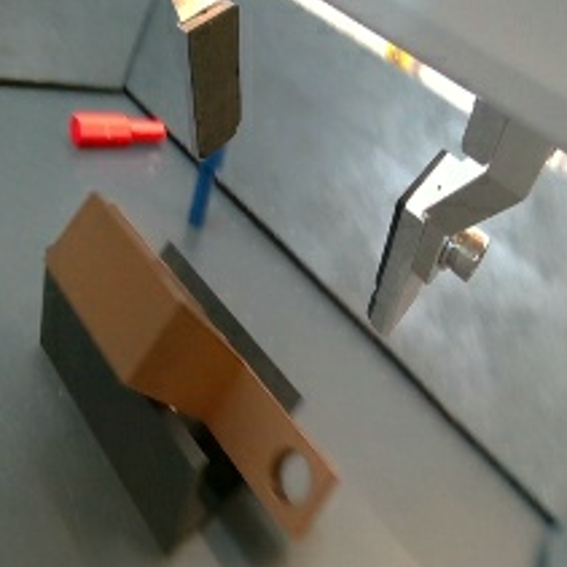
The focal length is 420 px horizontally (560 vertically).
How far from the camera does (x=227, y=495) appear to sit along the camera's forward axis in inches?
8.24

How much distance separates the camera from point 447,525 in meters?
0.266

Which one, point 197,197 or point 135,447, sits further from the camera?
point 197,197

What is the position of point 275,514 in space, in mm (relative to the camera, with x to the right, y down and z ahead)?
(-4, 78, 187)

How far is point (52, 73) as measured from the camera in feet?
1.452

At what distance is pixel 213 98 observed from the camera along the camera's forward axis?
5.83 inches

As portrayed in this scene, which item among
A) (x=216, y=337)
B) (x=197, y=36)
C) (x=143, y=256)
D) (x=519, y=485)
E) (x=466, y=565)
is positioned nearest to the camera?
(x=197, y=36)

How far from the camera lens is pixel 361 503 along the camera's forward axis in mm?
250

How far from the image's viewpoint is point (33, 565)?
0.160 metres

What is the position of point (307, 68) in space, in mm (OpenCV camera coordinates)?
(27, -180, 473)

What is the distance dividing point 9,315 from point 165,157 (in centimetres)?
24.9

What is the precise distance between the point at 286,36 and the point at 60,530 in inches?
17.62

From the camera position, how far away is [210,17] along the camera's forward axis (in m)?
0.134

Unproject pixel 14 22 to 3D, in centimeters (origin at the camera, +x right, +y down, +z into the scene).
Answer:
(-27.2, -19.8, 41.5)

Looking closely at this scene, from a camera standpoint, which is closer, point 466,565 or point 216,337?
point 216,337

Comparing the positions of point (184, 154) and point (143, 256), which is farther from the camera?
point (184, 154)

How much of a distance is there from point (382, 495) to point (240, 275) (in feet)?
0.570

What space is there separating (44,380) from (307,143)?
31.0 cm

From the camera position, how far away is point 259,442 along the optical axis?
0.198m

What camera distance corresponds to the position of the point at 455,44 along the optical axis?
64 millimetres

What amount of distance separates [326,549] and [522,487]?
0.601 feet

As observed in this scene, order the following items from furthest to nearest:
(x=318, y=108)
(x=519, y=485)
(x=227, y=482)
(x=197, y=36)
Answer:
(x=318, y=108)
(x=519, y=485)
(x=227, y=482)
(x=197, y=36)

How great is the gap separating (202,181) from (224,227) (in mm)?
46
